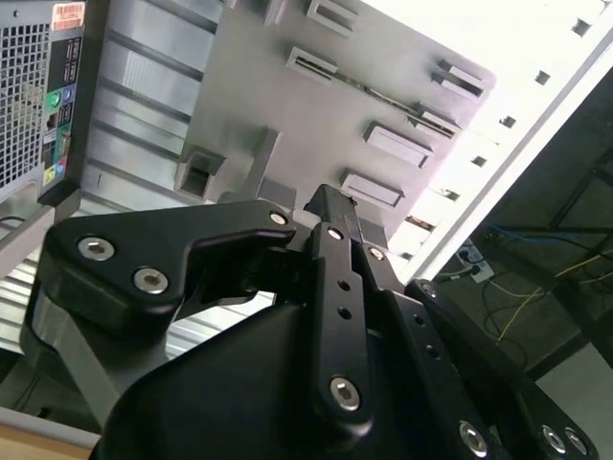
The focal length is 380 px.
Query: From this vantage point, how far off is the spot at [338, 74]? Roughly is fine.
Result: 299 millimetres
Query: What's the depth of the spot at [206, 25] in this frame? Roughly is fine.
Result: 293 millimetres
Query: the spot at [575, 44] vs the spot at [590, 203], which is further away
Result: the spot at [590, 203]
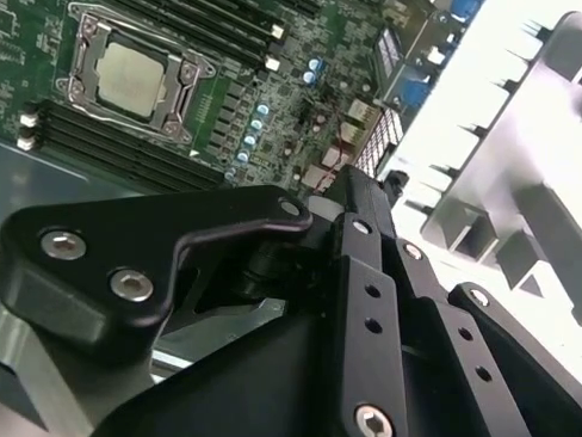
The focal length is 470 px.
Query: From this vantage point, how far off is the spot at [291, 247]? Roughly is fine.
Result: 112 millimetres
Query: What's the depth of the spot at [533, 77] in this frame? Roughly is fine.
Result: 326 millimetres
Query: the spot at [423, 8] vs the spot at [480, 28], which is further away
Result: the spot at [423, 8]
